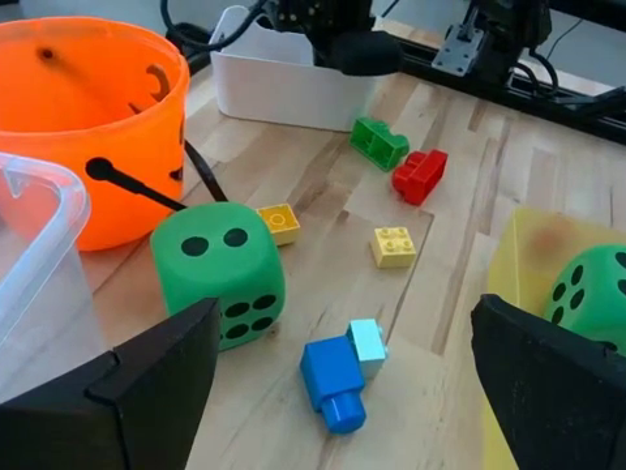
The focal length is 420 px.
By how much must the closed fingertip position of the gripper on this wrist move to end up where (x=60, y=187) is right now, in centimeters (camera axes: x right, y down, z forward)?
(-13.2, -4.4, 9.5)

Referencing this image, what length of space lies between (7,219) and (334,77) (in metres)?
0.339

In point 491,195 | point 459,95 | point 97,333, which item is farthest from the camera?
point 459,95

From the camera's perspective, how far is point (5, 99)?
34.3 centimetres

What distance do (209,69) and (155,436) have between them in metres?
0.590

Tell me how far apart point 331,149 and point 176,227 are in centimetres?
26.1

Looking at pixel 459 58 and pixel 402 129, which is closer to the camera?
pixel 402 129

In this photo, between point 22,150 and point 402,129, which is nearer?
point 22,150

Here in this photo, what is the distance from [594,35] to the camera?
0.967 metres

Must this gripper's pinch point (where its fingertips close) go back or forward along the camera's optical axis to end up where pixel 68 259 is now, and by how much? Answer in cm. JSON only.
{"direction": "forward", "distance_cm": 11.5}

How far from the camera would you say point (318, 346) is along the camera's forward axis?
0.292 m

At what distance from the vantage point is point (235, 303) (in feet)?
0.892

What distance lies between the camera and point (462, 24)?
687mm

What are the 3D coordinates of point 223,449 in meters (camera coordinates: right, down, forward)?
(-0.058, 0.139, 0.270)

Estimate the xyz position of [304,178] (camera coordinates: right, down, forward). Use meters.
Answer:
(-0.009, -0.061, 0.458)

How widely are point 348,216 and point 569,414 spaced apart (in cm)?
36.0

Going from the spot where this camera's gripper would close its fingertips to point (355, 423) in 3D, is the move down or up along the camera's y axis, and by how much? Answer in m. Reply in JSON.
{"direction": "down", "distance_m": 0.101}

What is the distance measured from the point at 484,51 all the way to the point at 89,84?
513 mm

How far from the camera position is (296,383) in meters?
0.306

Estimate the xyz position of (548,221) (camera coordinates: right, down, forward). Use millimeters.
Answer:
(206, -12, 372)

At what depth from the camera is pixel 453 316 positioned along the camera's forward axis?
36.1 cm

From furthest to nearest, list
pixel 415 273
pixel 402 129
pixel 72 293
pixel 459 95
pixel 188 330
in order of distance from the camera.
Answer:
pixel 459 95 > pixel 402 129 > pixel 415 273 > pixel 72 293 > pixel 188 330

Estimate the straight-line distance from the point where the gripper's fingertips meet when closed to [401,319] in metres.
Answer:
0.257

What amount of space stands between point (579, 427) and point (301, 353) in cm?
26.6

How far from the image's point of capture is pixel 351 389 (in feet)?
0.908

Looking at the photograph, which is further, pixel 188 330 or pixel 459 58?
pixel 459 58

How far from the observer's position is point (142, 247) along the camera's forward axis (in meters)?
0.369
